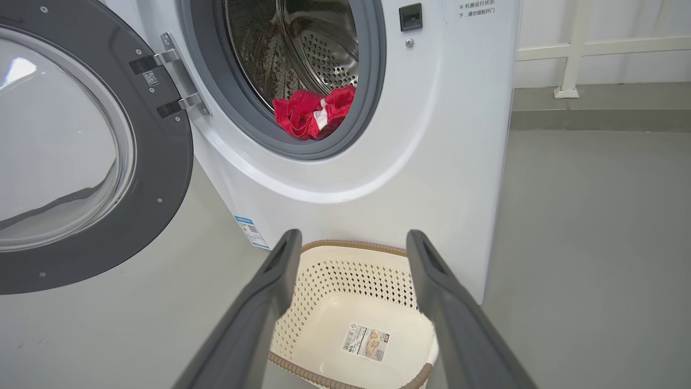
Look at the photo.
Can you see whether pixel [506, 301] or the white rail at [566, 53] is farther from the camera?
The white rail at [566, 53].
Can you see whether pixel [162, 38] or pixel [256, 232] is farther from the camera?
Pixel [256, 232].
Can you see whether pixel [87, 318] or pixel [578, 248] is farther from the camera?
Pixel [87, 318].
